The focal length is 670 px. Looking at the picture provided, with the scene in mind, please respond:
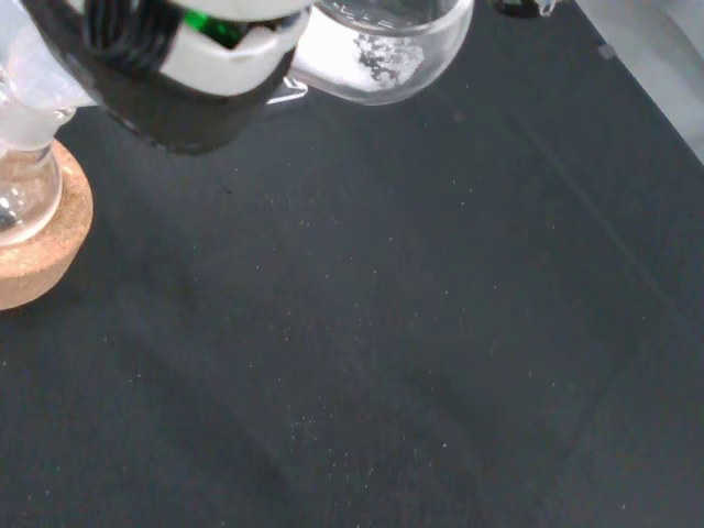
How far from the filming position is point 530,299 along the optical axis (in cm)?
48.5

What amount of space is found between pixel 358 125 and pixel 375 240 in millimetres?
94

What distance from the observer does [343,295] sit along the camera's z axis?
1.248ft

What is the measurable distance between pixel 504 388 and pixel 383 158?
173 millimetres

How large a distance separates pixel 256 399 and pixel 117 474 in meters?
0.072

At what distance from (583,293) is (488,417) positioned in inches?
6.97

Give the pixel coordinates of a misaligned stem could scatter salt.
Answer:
(384, 62)

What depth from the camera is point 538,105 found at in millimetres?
646

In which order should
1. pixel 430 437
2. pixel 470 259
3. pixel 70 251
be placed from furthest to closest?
pixel 470 259 → pixel 430 437 → pixel 70 251

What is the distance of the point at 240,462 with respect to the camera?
297mm

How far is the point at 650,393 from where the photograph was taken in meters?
0.519

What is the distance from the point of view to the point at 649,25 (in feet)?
3.501

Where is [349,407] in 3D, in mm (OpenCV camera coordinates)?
(-3, 73, 346)

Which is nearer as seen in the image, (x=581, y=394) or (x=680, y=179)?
(x=581, y=394)

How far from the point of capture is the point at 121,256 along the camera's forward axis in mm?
311

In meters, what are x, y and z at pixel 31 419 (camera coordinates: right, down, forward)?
(-0.122, 0.059, 0.256)

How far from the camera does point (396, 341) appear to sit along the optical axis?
0.387 m

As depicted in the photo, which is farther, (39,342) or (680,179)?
(680,179)
